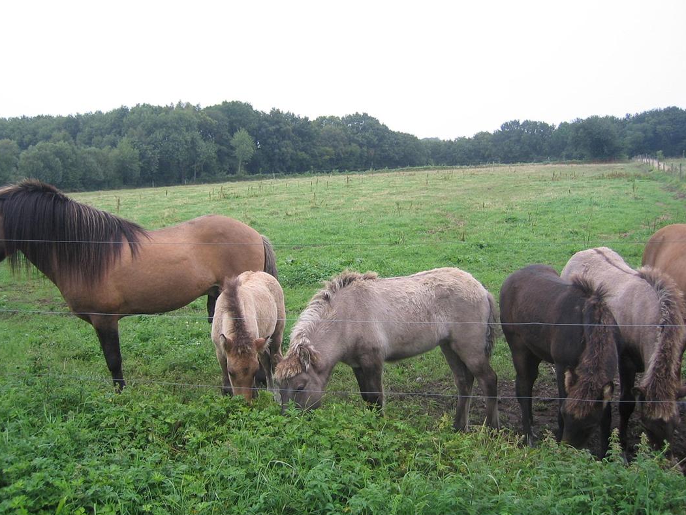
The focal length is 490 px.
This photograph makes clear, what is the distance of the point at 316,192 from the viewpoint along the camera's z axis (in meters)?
26.1

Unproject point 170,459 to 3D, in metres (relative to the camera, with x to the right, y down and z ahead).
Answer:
(-1.29, 1.51, 3.64)

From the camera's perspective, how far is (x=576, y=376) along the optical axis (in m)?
4.32

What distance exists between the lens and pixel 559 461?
3523mm

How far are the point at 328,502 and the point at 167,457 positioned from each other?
4.30ft

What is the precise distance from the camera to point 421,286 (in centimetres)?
552

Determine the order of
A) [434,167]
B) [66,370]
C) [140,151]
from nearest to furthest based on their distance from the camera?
[66,370], [140,151], [434,167]

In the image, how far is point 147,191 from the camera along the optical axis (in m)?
26.0

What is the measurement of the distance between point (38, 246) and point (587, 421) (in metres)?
6.10

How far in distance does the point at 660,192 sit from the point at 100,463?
2475 centimetres

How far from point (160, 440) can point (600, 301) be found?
4010 millimetres

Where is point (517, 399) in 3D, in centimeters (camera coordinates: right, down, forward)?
(196, 159, 552)

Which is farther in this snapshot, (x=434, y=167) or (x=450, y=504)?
(x=434, y=167)

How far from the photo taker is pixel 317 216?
17.8m

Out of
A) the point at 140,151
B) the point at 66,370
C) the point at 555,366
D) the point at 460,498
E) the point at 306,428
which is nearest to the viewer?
the point at 460,498

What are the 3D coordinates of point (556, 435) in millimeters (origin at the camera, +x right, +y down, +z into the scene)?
(2216, 1845, 5114)

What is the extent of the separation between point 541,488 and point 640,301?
280 cm

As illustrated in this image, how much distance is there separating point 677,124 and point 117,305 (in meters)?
57.3

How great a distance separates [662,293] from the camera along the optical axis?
15.7 feet

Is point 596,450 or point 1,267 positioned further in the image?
point 1,267

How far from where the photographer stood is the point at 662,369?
412cm

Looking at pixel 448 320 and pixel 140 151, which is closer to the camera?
pixel 448 320

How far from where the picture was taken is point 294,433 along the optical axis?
382 centimetres
